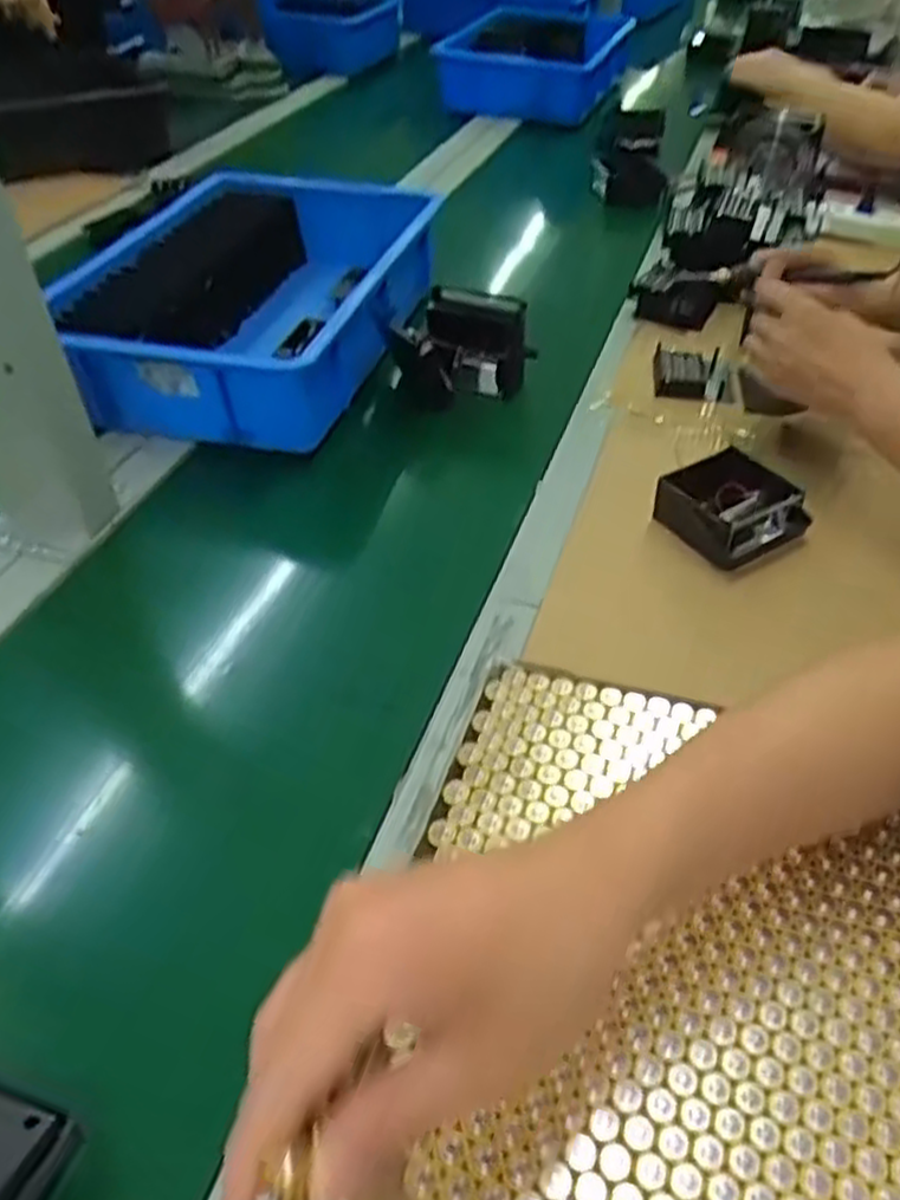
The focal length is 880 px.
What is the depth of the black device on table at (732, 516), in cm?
71.0
